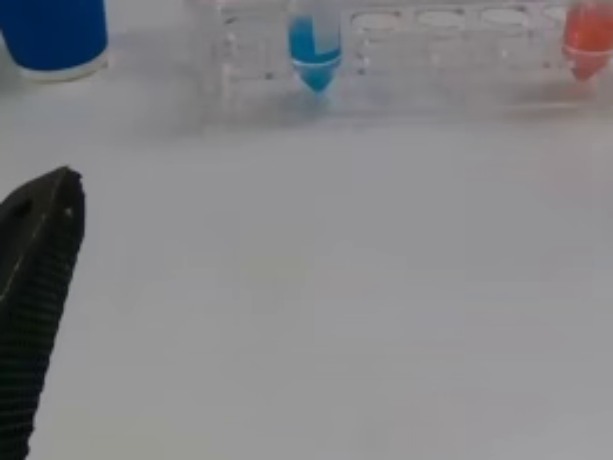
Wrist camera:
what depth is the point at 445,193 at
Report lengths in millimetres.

369 mm

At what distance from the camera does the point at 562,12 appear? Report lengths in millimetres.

395 mm

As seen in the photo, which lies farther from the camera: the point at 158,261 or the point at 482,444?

the point at 158,261

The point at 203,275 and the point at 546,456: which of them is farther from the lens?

the point at 203,275

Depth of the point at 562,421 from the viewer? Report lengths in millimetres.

271 mm

